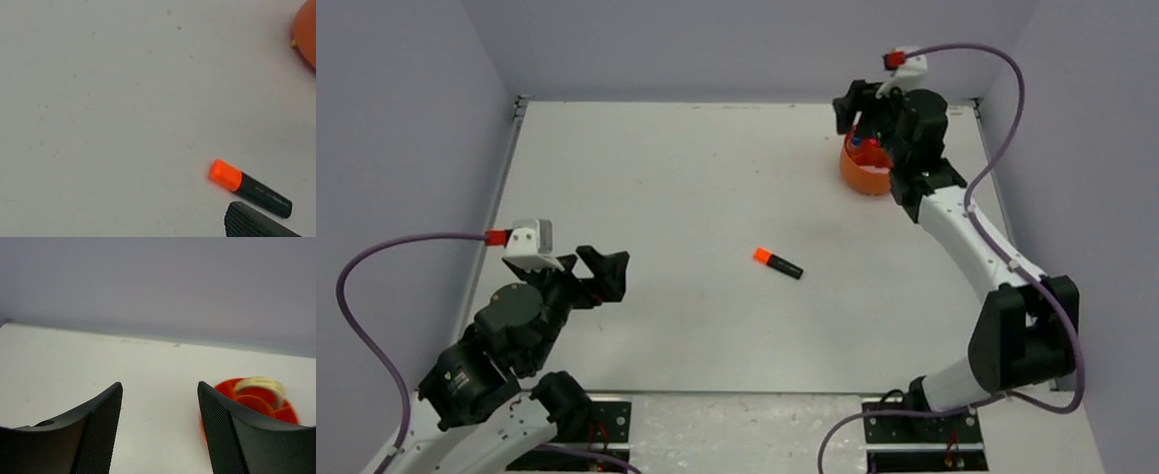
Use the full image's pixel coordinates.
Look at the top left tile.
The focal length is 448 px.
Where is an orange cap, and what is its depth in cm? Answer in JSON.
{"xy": [226, 175], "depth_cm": 49.0}
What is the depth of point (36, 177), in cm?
42.9
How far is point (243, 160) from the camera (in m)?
0.528
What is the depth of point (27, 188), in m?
0.421
